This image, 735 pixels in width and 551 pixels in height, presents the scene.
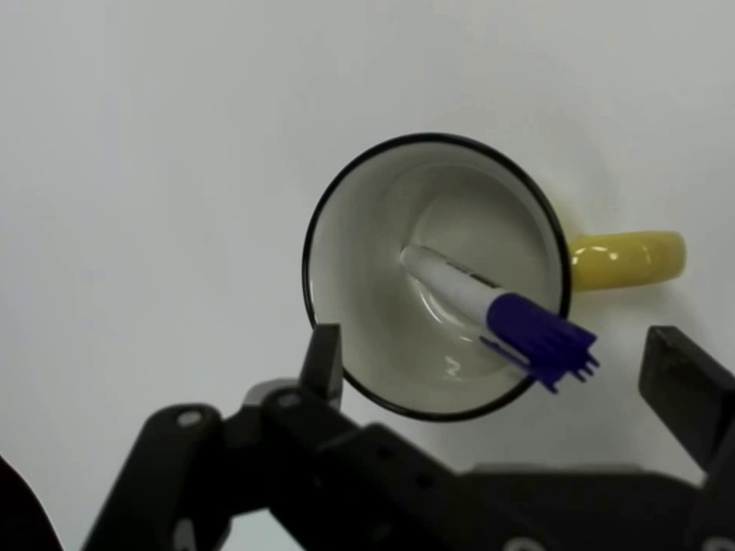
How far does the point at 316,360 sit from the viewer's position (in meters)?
0.14

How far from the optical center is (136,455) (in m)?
0.10

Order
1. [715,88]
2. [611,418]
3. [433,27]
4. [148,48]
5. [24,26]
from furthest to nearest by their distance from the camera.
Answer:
[24,26]
[148,48]
[433,27]
[611,418]
[715,88]

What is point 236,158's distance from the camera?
330mm

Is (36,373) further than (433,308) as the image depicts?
Yes

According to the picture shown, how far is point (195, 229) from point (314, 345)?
23.1cm

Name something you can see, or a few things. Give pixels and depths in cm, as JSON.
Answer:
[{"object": "purple cap", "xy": [530, 324], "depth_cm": 16.2}]

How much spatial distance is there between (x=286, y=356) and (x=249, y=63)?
0.549ft

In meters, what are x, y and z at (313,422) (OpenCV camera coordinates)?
(-0.010, 0.028, 0.108)

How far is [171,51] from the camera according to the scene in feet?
1.13

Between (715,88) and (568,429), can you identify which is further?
(568,429)

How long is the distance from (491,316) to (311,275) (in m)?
0.07

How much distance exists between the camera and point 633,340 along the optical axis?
0.24m

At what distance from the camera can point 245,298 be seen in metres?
0.34

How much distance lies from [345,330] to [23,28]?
36.2 cm

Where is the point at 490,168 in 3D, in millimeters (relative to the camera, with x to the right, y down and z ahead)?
(39, -34, 177)

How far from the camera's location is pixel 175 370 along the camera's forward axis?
1.212 feet

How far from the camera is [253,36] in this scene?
0.32 metres
